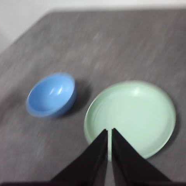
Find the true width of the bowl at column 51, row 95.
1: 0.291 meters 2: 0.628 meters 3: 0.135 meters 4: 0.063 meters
3: 0.135 meters
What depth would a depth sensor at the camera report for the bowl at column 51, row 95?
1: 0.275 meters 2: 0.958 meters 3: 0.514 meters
3: 0.514 meters
